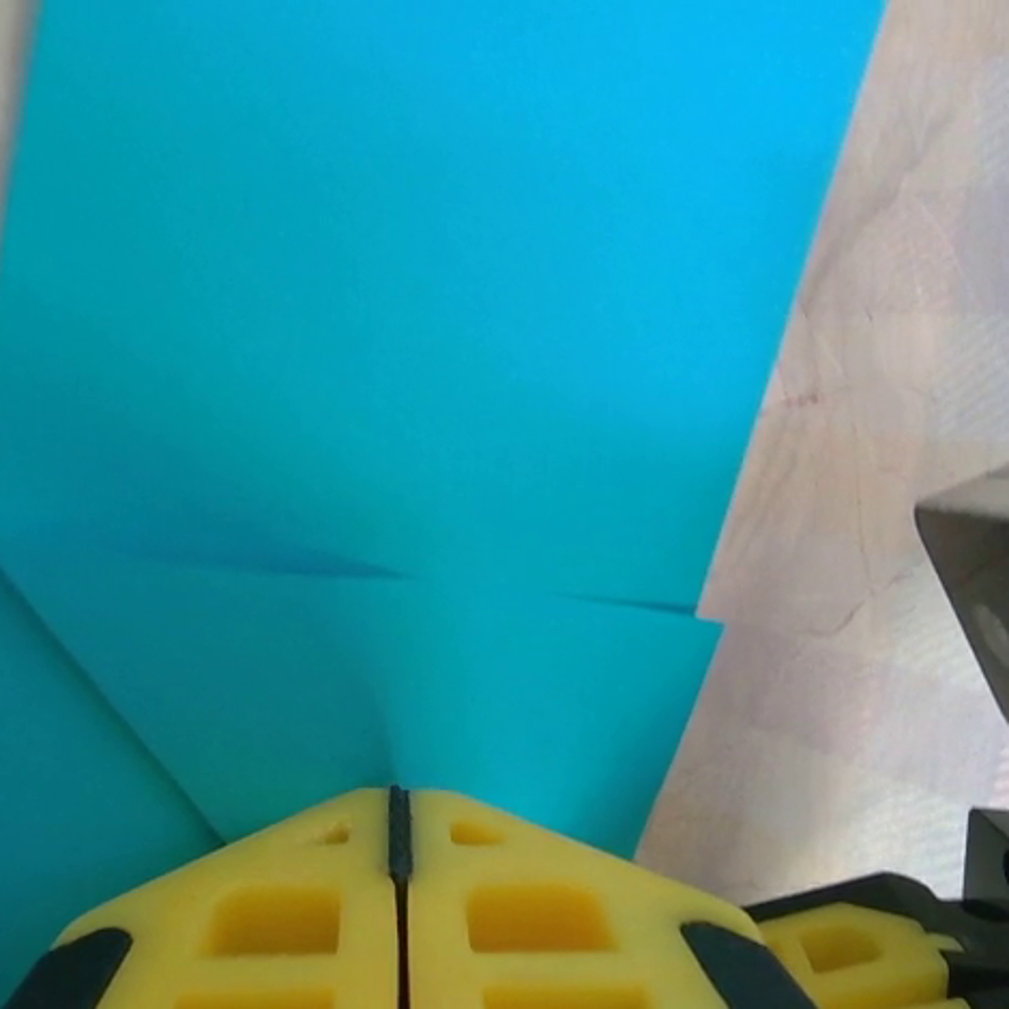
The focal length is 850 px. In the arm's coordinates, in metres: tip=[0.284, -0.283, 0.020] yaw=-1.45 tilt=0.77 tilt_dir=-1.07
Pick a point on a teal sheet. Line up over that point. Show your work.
Teal sheet: at (389, 312)
Spot straight below the gripper: (381, 825)
Error right in the picture ≈ 0.000 m
Error up in the picture ≈ 0.055 m
Picture right, in the arm's axes = (cos(yaw), sin(yaw)) = (cos(-1.45), sin(-1.45)) = (0.121, -0.993)
Picture up, in the arm's axes = (-sin(yaw), cos(yaw)) = (0.993, 0.121)
Move = error right × picture right + error up × picture up = 0.000 × (0.121, -0.993) + 0.055 × (0.993, 0.121) = (0.055, 0.007) m
New position = tip + move = (0.284, -0.283) + (0.055, 0.007) = (0.339, -0.276) m
Distance to move = √(0.055² + 0.007²) = 0.055 m
Already lined up (within 0.02 m)? 0.055 ≥ 0.02, so no
